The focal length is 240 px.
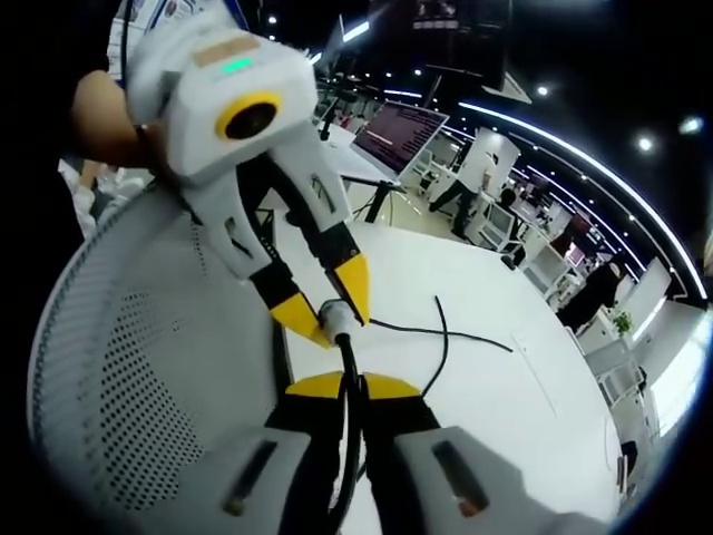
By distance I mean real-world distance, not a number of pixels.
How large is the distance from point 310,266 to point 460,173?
13.094 feet

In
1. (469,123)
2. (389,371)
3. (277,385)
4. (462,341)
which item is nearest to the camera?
(277,385)

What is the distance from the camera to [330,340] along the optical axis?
0.507ft

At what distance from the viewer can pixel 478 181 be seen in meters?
3.322

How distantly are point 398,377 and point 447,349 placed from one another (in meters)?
0.137

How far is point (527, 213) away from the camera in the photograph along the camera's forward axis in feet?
9.675

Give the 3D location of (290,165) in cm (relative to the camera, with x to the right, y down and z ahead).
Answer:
(-3.5, -5.6, 11.4)

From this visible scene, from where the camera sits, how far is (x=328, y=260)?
0.149 m

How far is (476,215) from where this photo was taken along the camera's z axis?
3476 millimetres

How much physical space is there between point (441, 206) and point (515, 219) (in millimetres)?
1867

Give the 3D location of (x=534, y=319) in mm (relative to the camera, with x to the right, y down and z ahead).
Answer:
(667, 187, 677)

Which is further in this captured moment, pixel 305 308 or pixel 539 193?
pixel 539 193

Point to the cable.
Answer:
[344,353]

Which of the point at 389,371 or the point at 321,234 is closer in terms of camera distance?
the point at 321,234

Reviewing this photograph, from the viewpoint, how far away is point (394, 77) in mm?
4230

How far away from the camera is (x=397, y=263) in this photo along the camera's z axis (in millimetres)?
582

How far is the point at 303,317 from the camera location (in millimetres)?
153

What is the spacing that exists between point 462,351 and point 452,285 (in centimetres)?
23.0
